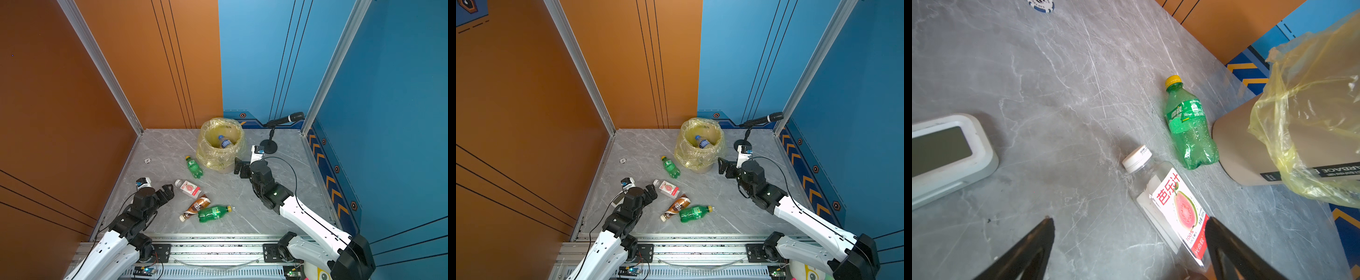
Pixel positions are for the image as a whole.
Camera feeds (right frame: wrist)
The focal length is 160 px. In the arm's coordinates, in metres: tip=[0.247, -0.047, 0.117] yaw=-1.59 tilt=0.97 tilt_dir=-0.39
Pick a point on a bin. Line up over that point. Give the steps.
Bin: pixel (1239, 150)
Going straight down, the gripper lands at: (1084, 220)
Gap right in the image ≈ 0.265 m
Gap up in the image ≈ 0.106 m
Image right, in the arm's axes = (cos(yaw), sin(yaw)) = (cos(-1.59), sin(-1.59)) = (-0.019, -1.000)
Image up, in the arm's axes = (-sin(yaw), cos(yaw)) = (1.000, -0.019)
Move = gap right * image right + gap up * image up = 0.265 * (-0.019, -1.000) + 0.106 * (1.000, -0.019) = (0.101, -0.267) m
New position = tip + move = (0.247, -0.047) + (0.101, -0.267) = (0.348, -0.314) m
Length of the move = sqrt(0.101^2 + (-0.267)^2) = 0.285 m
Lined up already (within 0.02 m)? 0.285 >= 0.02, so no
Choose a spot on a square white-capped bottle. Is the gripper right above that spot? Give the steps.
Square white-capped bottle: pixel (1168, 206)
Going straight down, the gripper lands at: (1084, 220)
Gap right in the image ≈ 0.088 m
Gap up in the image ≈ 0.014 m
Image right, in the arm's axes = (cos(yaw), sin(yaw)) = (cos(-1.59), sin(-1.59)) = (-0.019, -1.000)
Image up, in the arm's axes = (-sin(yaw), cos(yaw)) = (1.000, -0.019)
Move = gap right * image right + gap up * image up = 0.088 * (-0.019, -1.000) + 0.014 * (1.000, -0.019) = (0.012, -0.088) m
New position = tip + move = (0.247, -0.047) + (0.012, -0.088) = (0.259, -0.135) m
Length of the move = sqrt(0.012^2 + (-0.088)^2) = 0.089 m
Lined up (within 0.02 m)? 0.089 >= 0.02, so no
